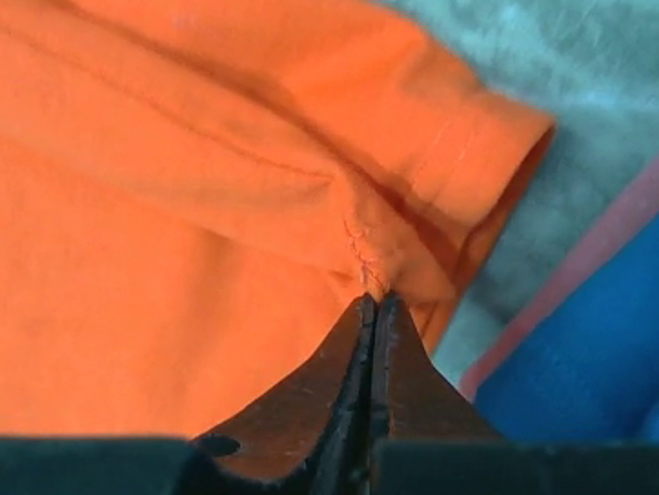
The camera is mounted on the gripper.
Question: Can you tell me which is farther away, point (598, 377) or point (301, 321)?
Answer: point (301, 321)

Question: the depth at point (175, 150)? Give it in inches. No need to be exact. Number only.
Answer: 7

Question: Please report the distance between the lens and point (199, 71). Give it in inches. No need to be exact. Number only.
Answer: 6

